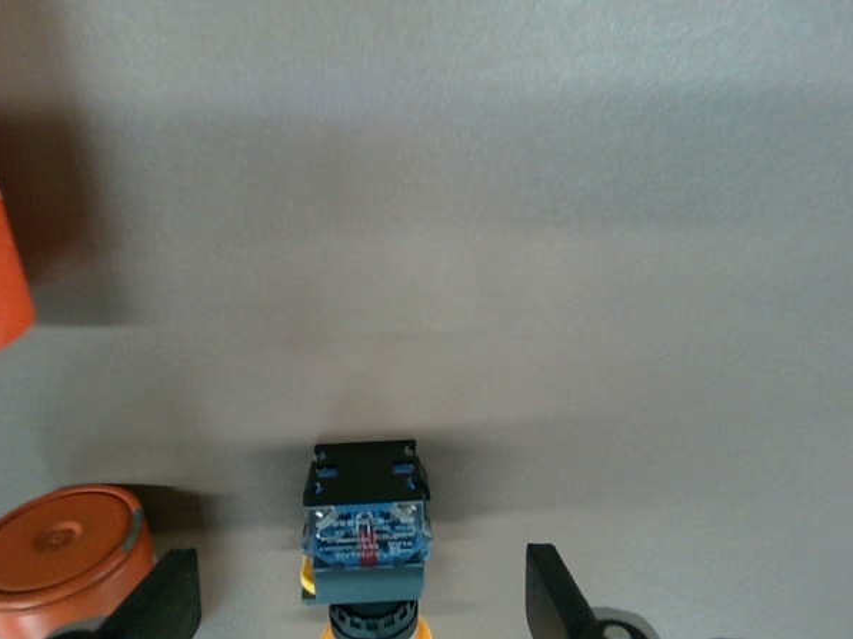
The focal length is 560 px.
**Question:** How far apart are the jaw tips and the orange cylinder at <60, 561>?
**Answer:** Approximately 0.08 m.

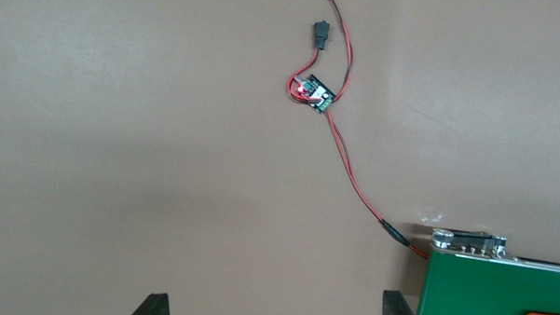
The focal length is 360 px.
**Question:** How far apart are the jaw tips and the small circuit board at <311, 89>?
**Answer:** Approximately 0.40 m.

